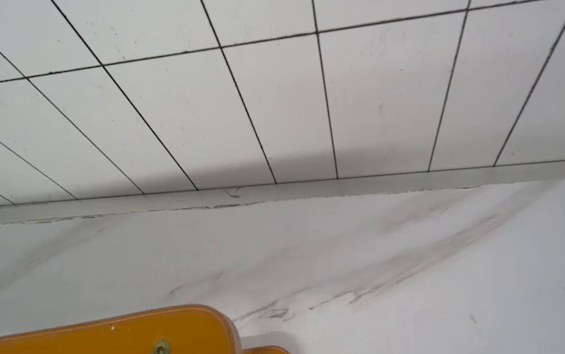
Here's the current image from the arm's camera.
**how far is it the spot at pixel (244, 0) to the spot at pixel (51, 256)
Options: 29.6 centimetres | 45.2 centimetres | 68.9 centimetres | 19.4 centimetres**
29.6 centimetres

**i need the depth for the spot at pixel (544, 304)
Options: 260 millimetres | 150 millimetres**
260 millimetres

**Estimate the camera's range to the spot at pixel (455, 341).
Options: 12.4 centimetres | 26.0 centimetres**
26.0 centimetres

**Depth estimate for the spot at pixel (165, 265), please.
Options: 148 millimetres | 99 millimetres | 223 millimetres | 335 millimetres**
335 millimetres

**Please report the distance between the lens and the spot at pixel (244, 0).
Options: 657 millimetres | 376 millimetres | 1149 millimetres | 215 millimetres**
215 millimetres

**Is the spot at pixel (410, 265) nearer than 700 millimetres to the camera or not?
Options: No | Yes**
Yes

